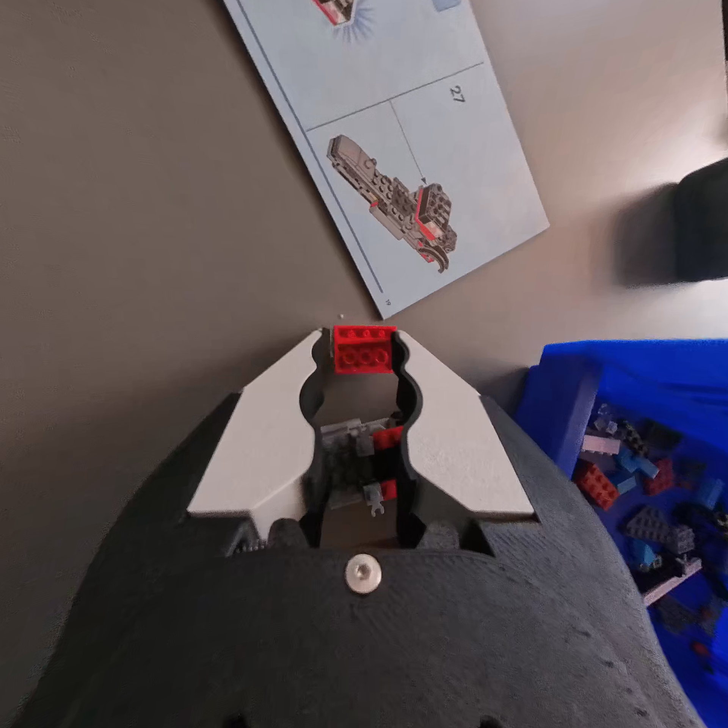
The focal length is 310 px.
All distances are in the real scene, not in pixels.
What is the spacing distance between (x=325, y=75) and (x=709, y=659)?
0.50 m

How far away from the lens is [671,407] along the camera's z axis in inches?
7.27

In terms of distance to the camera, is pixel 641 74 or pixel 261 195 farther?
pixel 641 74

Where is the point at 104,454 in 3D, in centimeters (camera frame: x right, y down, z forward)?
(-11.7, 4.0, 13.7)

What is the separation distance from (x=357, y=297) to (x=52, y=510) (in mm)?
169

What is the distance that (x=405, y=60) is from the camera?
0.530 feet

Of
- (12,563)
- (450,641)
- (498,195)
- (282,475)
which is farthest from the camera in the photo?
(498,195)

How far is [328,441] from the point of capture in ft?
0.50

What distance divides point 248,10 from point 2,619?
0.951 ft

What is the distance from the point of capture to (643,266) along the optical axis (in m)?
0.22

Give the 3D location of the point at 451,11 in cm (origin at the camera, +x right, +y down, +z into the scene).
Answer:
(4.7, -19.2, 16.6)

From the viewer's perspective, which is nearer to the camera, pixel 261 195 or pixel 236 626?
pixel 236 626

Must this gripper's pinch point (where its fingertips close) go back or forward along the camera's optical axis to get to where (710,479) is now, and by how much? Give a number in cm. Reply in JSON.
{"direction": "forward", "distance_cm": 8.4}

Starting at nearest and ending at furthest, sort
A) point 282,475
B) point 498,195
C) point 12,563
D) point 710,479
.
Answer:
point 282,475 → point 12,563 → point 498,195 → point 710,479

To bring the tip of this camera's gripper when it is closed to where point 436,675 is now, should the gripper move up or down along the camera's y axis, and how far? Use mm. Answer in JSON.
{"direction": "down", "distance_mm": 56}

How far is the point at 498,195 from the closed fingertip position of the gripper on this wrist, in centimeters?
12.1

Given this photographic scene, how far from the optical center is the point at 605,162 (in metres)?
0.20

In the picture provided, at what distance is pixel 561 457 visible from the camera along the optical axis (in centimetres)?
14.1

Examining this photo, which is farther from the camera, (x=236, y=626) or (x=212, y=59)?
(x=212, y=59)

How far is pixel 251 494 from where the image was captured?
0.217ft

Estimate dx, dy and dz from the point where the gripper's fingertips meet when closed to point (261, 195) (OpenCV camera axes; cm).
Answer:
(-4.8, -6.7, -0.5)

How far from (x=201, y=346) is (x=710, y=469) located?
381mm

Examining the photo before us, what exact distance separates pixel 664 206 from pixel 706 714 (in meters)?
0.36

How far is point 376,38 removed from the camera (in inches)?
6.16

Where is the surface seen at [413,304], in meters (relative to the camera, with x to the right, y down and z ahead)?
(0.028, -0.034, 0.173)

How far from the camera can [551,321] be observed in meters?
0.20

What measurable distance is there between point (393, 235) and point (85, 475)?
18.7 cm
